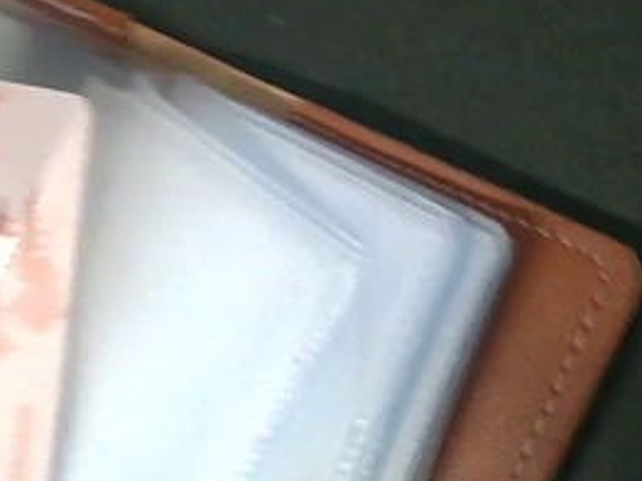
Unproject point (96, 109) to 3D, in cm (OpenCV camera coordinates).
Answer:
(-3.5, -2.1, 15.4)

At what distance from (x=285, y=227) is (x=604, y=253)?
4.4cm

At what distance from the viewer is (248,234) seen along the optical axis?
13.8cm

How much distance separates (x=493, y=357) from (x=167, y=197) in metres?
0.056

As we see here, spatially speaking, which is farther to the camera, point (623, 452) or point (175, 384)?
point (175, 384)

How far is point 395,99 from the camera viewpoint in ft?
0.462

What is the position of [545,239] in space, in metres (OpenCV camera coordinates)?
(0.028, 0.000, 0.120)

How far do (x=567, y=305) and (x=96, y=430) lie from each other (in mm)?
78

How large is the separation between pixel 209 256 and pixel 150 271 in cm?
1.1

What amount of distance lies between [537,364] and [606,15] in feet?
0.153

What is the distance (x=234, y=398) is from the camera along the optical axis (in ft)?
0.454

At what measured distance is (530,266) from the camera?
0.393 ft

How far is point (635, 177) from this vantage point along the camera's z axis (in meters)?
0.118

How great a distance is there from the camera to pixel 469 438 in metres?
0.121

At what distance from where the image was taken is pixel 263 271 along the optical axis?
13.6 centimetres

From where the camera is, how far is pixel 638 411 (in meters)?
0.115

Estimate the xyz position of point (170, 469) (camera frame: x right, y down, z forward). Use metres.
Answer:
(-0.022, 0.034, 0.144)

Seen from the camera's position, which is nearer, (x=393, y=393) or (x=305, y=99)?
(x=393, y=393)

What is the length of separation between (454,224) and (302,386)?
31mm

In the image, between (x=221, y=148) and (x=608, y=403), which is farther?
(x=221, y=148)

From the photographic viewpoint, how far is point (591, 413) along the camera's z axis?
0.387 feet
